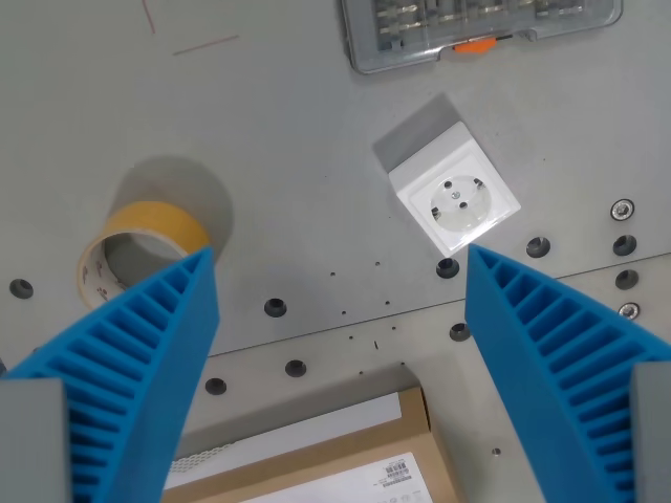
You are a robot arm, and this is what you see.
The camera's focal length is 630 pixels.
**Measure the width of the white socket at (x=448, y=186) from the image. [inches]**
about 2.4 inches

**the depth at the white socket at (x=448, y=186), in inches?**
about 17.1 inches

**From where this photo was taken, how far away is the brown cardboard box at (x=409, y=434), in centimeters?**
about 49.4 centimeters

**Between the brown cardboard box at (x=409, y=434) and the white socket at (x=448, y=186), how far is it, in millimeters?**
about 197 millimeters

